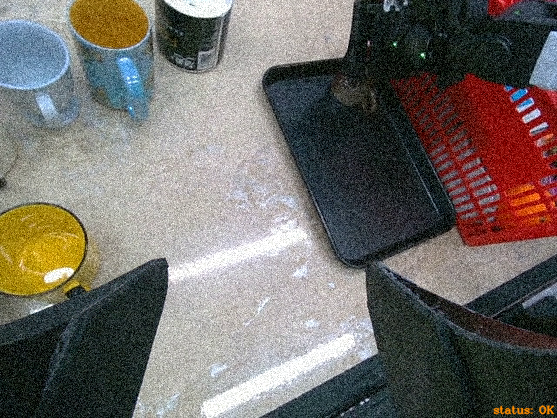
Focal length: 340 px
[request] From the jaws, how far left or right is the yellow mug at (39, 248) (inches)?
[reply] 10.1 inches left
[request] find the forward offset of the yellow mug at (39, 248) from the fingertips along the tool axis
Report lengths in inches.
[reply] 5.3 inches
